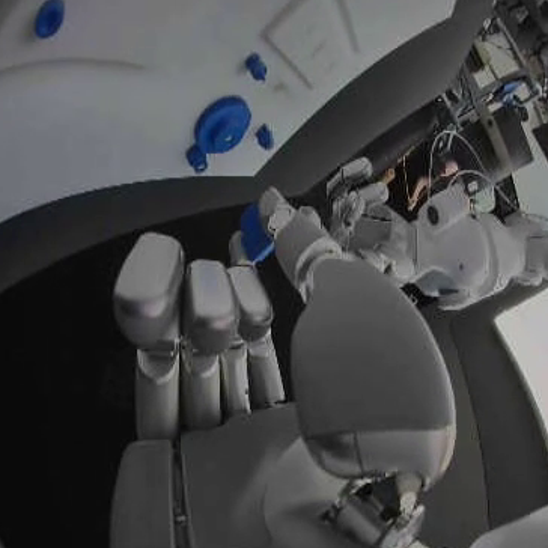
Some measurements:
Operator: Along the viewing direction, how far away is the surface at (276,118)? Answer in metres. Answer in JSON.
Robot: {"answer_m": 0.235}
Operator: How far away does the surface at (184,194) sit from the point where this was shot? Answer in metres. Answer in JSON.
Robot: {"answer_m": 0.275}
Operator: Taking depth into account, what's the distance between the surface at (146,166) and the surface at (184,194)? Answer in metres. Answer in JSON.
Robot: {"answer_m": 0.105}
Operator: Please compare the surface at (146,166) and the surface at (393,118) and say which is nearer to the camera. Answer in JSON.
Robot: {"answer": "surface at (146,166)"}
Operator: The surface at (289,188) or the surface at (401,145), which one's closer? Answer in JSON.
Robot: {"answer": "surface at (289,188)"}
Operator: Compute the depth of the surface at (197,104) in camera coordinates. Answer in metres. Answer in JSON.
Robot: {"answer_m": 0.149}
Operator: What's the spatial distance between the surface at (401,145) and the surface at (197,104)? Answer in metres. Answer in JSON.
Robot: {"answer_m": 1.456}
